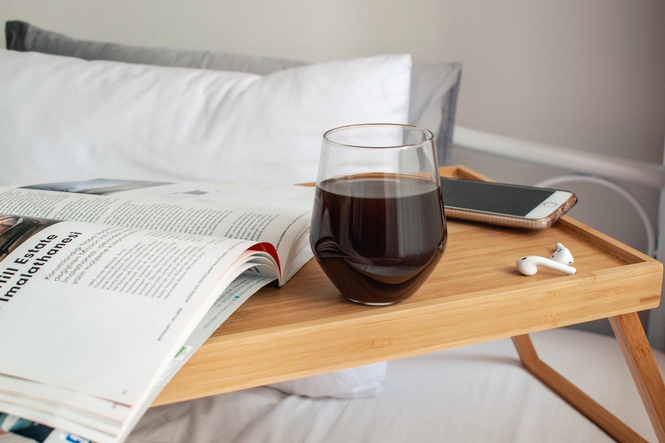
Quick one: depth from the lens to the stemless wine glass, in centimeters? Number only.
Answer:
37.6
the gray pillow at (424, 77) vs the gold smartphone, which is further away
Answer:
gray pillow
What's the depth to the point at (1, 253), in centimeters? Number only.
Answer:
42.3
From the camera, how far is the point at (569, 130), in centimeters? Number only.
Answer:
95.3
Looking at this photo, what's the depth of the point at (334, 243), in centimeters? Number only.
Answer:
39.2
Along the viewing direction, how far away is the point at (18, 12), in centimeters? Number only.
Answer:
107.1
